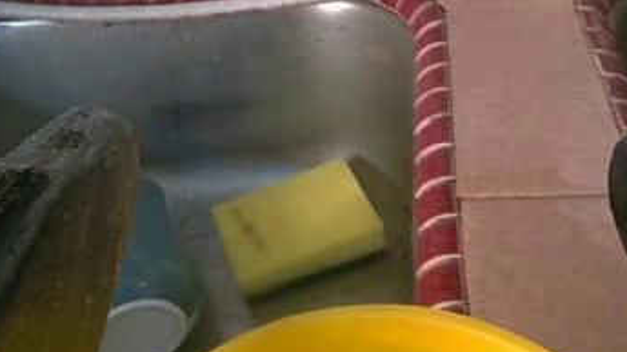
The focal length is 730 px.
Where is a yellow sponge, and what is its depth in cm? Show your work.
Pixel: (313, 222)
Opposite edges: (228, 254), (367, 201)
Span in the image = √((367 - 228)² + (254 - 201)²) = 149 px
Physical span ≈ 9.0 cm
Depth = focal length × physical span / span in the image = 730 × 9.0 / 149 = 44.1 cm
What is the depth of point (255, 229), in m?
0.450
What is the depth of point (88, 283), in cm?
8.2
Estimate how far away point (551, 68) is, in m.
0.324
